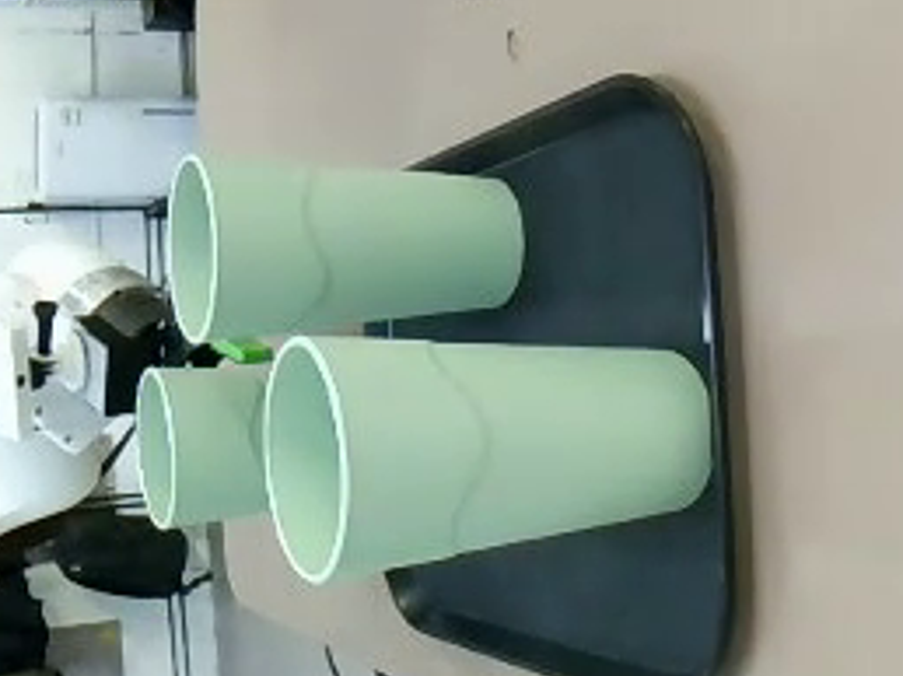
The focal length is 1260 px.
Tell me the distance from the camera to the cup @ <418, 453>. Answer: 41.7 centimetres
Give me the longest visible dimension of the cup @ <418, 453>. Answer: 17.1 centimetres
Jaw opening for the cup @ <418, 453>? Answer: 7.1 centimetres
